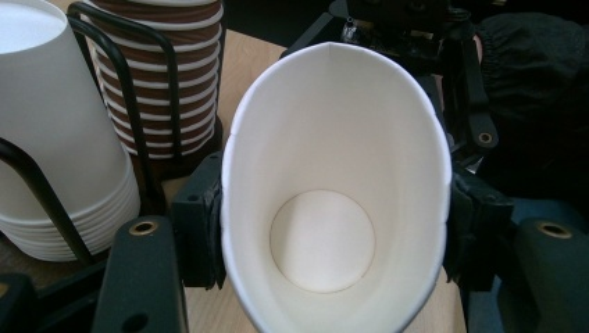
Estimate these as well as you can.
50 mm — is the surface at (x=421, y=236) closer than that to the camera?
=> no
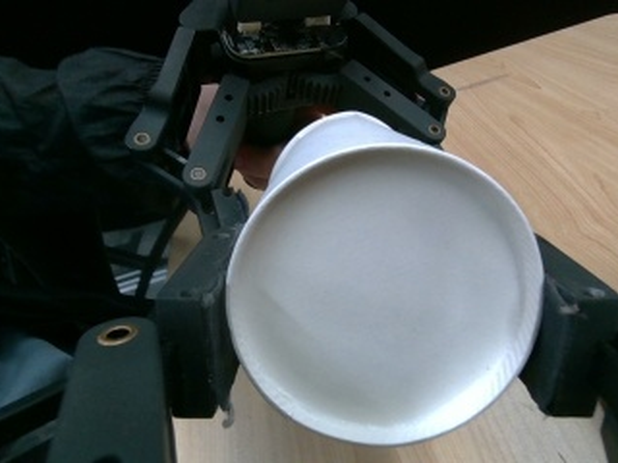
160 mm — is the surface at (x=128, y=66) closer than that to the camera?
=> no
